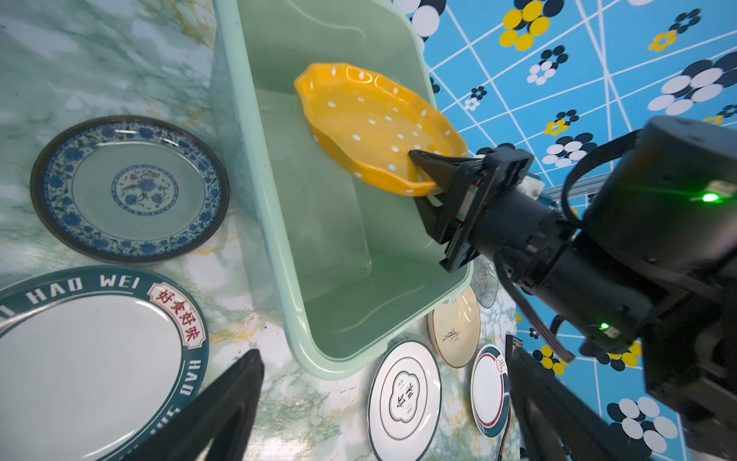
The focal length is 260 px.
gripper left or right of the yellow white-dotted plate near [369, 120]?
right
which direction does the yellow white-dotted plate near [369, 120] need to be dragged to reach the small blue-green patterned plate near [129, 183], right or left?
left
Is 600 mm forward too short, in the sense that the gripper's fingertips would stop short of the yellow white-dotted plate near [369, 120]? Reply YES or NO.
NO
Picture the gripper moving 270 mm forward the way it points: would its fingertips end up short of the small blue-green patterned plate near [129, 183]? Reply YES or NO.
NO
